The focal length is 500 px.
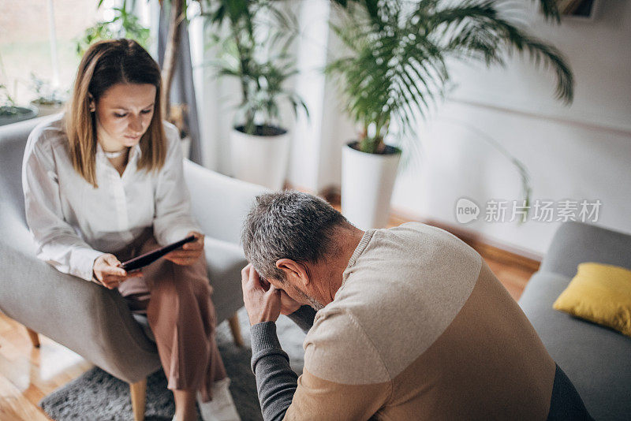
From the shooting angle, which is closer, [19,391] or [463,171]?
[19,391]

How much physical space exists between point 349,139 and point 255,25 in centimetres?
97

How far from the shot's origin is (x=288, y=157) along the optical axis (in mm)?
3264

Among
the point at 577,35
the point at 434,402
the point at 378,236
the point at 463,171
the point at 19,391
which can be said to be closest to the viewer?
the point at 434,402

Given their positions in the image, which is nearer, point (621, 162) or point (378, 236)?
point (378, 236)

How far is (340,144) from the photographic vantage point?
321 cm

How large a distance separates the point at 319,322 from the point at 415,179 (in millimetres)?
2196

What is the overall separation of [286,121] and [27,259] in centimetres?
210

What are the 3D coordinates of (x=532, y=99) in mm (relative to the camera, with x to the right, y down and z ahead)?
(1059, -540, 2430)

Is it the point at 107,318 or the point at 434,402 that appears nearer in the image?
the point at 434,402

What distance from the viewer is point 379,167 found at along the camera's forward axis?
8.02 ft

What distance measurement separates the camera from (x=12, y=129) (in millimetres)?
1521

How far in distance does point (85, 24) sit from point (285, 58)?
3.66 ft

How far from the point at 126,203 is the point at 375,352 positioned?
3.33 ft

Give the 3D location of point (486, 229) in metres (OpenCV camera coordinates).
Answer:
(0.96, 0.10, 2.80)

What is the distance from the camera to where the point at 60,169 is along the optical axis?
1.36 meters

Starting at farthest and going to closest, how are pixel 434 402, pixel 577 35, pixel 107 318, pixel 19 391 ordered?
pixel 577 35
pixel 19 391
pixel 107 318
pixel 434 402

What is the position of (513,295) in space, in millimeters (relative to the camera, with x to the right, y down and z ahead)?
(965, 413, 2426)

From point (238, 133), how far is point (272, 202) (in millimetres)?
1778

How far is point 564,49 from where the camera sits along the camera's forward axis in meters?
2.30

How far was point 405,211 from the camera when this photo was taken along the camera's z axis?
119 inches

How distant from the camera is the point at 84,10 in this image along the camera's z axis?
236cm

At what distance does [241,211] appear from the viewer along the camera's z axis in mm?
1761
